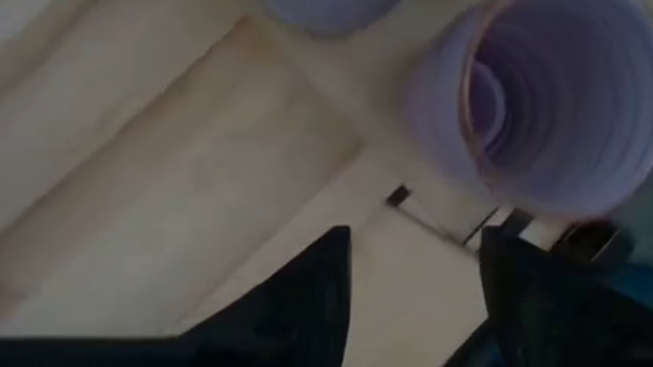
Input: between the point at column 558, row 37 and the point at column 420, row 335 which is further from camera
Output: the point at column 420, row 335
Input: How far would I have to move to get from the point at column 420, row 335 to the point at column 558, row 37 in a straight line in m?
Output: around 0.319 m
Input: Check: the point at column 281, row 228 nearer than 0.8 m to camera?
Output: yes
Input: is the point at column 93, row 181 nearer to camera compared to the point at column 480, row 335
Output: yes
Input: Say the depth of the point at column 326, row 279. [m]
Output: around 0.078 m
Input: I want to know how far the point at column 512, row 82 is from the camera. [m]
Output: around 0.228 m
